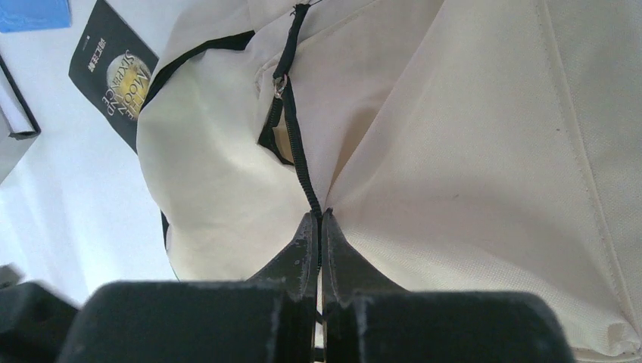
How far are the point at <85, 147> and the point at <38, 66> from each other (m)? Leave out the unit.

0.129

which one closer to camera, the point at <578, 180> or the point at <85, 147>?

point at <578, 180>

Checking: how far is the point at <457, 205> from my camera right now (m)? Leave out the unit.

0.229

What's the straight distance from the point at <578, 180> over to the point at <386, 69> (m)? Leave out the unit.

0.145

